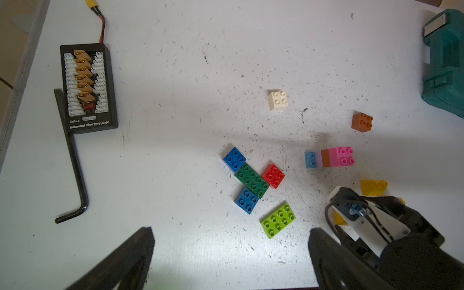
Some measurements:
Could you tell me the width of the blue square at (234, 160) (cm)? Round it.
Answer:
About 3 cm
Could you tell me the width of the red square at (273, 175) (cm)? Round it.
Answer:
About 4 cm
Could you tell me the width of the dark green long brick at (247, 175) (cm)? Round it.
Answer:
About 3 cm
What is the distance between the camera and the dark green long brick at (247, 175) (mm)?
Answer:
About 302 mm
